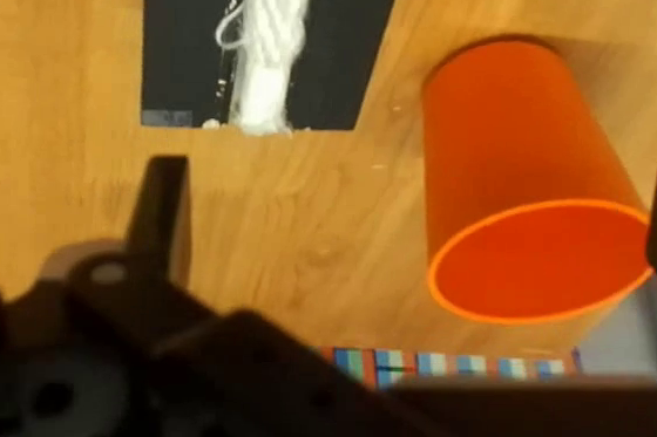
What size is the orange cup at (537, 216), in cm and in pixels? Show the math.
Physical span ≈ 10.3 cm
Opposite edges: (532, 41), (540, 322)
Apparent span = √((540 − 532)² + (322 − 41)²) = 281 px
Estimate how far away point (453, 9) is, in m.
0.313
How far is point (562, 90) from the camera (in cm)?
30.6
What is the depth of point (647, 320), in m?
1.048
